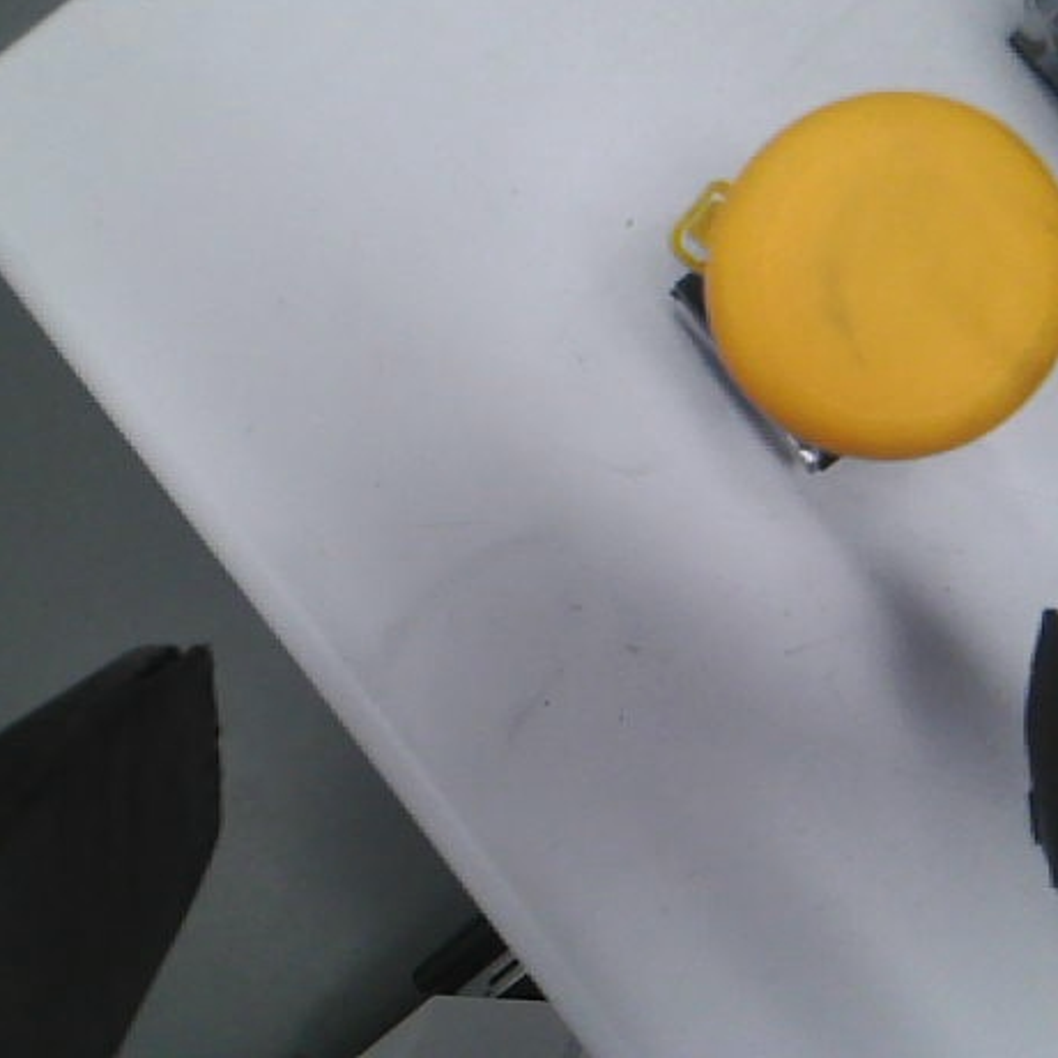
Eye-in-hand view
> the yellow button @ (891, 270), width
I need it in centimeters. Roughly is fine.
4 cm.
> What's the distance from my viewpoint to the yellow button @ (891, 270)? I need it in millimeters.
114 mm.
